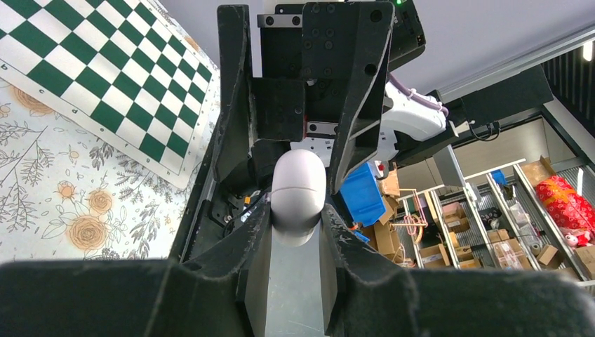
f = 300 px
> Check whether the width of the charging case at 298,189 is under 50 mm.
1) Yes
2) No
1)
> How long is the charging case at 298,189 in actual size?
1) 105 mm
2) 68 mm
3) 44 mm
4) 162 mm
3)
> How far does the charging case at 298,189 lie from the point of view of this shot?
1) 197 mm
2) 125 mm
2)
